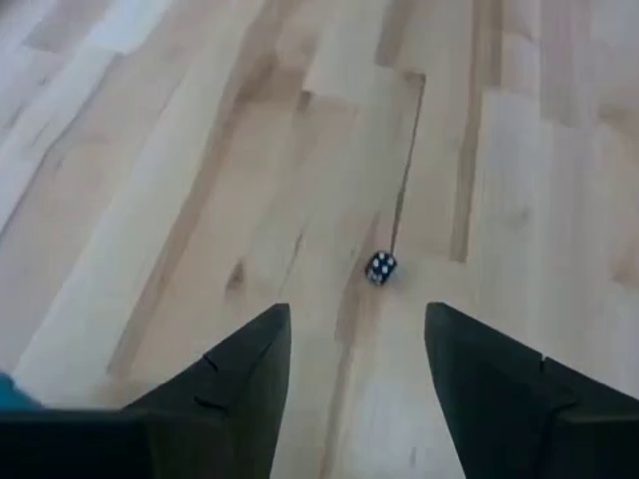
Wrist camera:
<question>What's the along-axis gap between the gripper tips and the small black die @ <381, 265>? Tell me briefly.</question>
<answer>It's 13.2 cm.</answer>
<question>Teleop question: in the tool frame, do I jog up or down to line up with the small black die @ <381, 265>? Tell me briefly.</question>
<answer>Shift down.</answer>
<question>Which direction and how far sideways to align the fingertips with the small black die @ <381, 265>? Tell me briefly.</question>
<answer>About 2.3 cm to the right.</answer>
